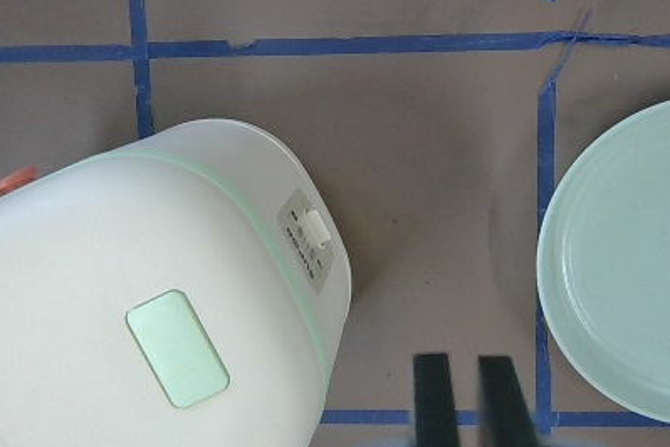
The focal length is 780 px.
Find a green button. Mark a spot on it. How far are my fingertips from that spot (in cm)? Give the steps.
Where the fingertips would meet: at (460, 404), depth ~ 16.0 cm
Green button: at (167, 328), depth ~ 30.4 cm
Ahead = object depth - fingertip depth = 30.4 - 16.0 = 14.4 cm
Right of the fingertips ~ -10.4 cm
Down from the fingertips ~ 2.2 cm
Straight-line distance = sqrt(ahead**2 + right**2 + down**2) = sqrt(14.4**2 + (-10.4)**2 + 2.2**2) = 17.9 cm
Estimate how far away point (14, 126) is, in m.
0.492
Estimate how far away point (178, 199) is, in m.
0.312
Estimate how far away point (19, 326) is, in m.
0.307
